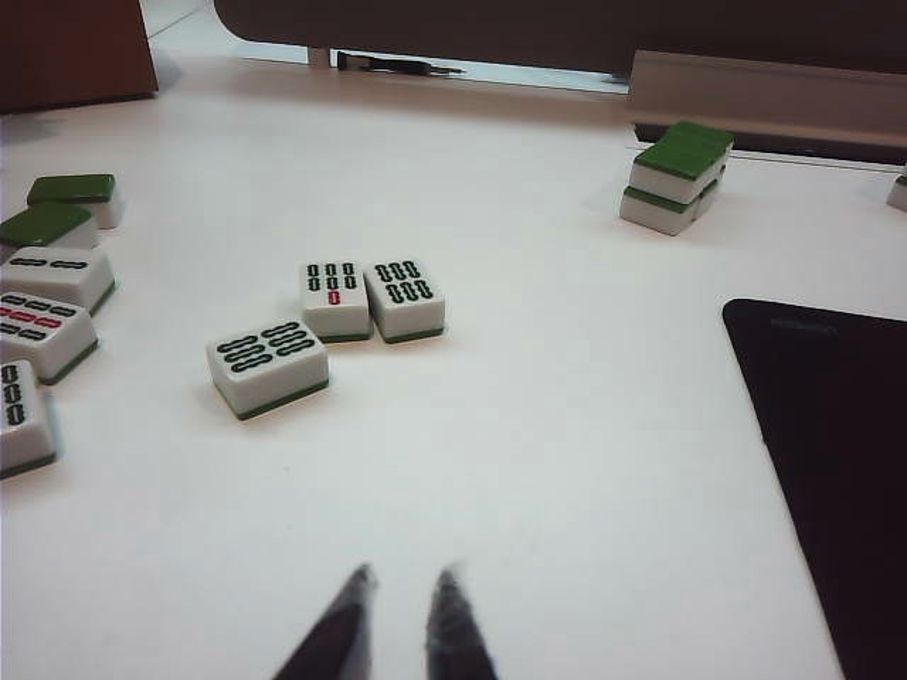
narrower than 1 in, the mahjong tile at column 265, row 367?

No

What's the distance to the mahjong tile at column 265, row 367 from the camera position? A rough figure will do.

Close to 27 cm.

